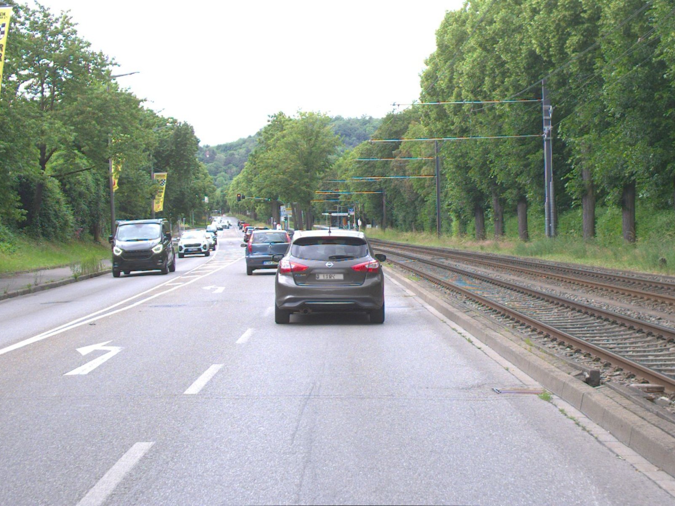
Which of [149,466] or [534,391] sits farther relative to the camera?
[534,391]

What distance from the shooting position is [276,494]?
8201 millimetres

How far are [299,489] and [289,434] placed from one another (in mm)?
2238

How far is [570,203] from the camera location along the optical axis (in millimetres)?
74675

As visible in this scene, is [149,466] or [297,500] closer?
[297,500]

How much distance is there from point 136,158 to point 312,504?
2724 inches

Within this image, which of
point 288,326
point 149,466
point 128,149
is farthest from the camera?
point 128,149

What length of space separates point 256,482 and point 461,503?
1327 millimetres

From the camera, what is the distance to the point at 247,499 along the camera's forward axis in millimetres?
8082

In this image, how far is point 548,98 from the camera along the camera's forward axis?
70588 millimetres

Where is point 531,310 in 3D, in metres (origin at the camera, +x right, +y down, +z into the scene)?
(3.80, 1.12, 28.27)

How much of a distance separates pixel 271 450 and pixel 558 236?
5784cm

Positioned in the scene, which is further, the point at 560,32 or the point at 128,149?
the point at 128,149

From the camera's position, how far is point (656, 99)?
4995 centimetres

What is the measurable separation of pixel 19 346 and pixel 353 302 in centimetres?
527

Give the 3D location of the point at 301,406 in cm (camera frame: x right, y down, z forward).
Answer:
(-31, 130, 1231)

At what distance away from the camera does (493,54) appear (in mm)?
75147

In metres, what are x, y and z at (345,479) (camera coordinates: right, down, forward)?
(0.05, 1.34, 8.62)

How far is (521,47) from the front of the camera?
220 ft

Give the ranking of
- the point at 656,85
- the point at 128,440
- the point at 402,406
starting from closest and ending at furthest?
the point at 128,440, the point at 402,406, the point at 656,85

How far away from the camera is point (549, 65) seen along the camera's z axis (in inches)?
2608

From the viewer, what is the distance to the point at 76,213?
76520 mm

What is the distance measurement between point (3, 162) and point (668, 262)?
19.6 meters
